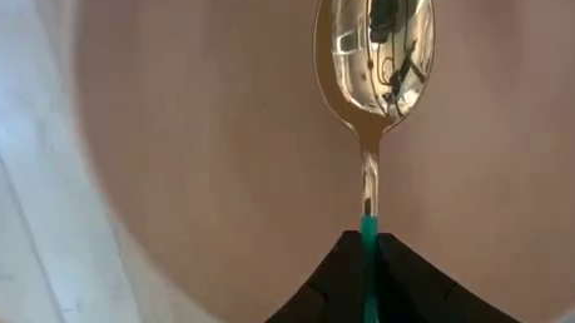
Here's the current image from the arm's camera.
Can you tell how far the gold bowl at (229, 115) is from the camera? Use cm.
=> The camera is 17.3 centimeters from the gold bowl at (229, 115).
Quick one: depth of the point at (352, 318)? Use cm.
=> 6.1 centimeters, roughly.
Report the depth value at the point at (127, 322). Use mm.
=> Approximately 213 millimeters.
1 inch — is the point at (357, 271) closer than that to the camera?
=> no
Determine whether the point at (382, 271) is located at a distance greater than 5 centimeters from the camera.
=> yes
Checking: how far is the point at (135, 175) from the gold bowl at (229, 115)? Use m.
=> It's about 0.054 meters.
